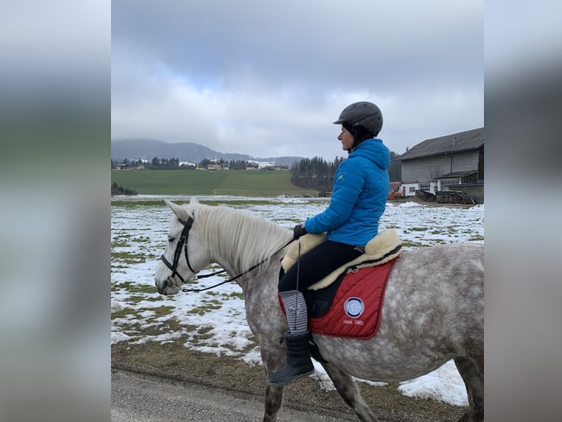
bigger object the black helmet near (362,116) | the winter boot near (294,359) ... The winter boot
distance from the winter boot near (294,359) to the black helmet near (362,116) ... 160 cm
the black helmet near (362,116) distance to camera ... 270 cm
